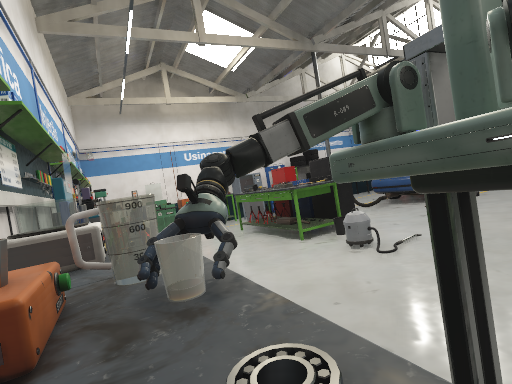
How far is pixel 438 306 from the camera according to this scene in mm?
2040

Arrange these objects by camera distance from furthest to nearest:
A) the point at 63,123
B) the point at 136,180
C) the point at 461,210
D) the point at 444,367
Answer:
the point at 136,180 → the point at 63,123 → the point at 444,367 → the point at 461,210

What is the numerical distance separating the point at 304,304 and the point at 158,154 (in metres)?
7.61

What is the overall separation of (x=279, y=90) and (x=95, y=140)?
636.6cm

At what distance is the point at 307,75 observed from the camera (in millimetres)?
11531

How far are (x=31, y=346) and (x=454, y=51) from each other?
0.86m

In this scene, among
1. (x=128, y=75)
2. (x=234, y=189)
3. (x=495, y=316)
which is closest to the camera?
(x=495, y=316)

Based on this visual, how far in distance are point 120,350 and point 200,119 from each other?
975.6cm

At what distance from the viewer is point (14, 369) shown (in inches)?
10.28

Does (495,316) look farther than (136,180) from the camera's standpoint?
No

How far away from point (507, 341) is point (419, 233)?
2.73 m

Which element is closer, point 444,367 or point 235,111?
point 444,367

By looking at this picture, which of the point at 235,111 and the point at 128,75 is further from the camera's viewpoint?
the point at 235,111

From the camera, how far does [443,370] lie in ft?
4.68

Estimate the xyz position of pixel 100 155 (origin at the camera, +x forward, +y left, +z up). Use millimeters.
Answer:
(8275, 4308, 1011)

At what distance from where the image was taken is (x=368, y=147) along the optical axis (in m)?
0.70

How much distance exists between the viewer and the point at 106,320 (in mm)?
370

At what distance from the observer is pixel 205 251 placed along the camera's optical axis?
17.294 feet

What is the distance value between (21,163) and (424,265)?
351.7cm

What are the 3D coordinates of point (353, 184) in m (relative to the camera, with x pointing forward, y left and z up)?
(12.281, -4.009, 0.308)

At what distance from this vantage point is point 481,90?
2.019 ft

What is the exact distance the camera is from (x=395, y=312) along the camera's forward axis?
2052 mm

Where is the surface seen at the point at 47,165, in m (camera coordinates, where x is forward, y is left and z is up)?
(3.144, 2.195, 0.279)
